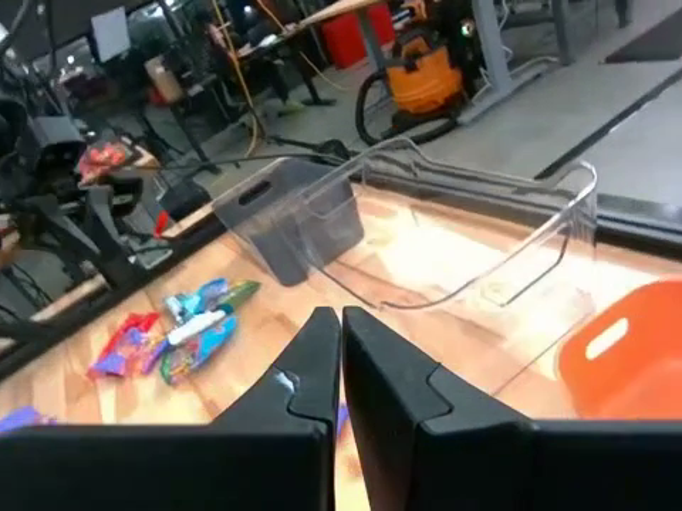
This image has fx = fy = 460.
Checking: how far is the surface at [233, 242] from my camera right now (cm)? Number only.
70.5
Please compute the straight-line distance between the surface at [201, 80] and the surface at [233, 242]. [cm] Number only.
331.6
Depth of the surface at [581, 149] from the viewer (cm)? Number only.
209.0
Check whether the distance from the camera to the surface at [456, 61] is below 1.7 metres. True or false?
false
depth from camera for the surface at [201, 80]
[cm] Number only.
357.2
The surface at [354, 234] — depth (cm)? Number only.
55.5
